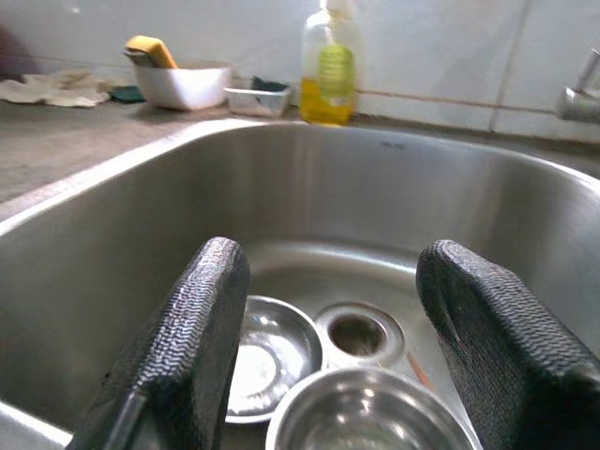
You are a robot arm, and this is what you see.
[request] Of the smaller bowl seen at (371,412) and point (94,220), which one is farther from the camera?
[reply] smaller bowl seen at (371,412)
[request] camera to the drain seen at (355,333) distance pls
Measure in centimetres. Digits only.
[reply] 43.9
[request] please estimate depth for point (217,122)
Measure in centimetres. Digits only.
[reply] 44.8
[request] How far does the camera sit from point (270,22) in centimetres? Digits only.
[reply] 50.0
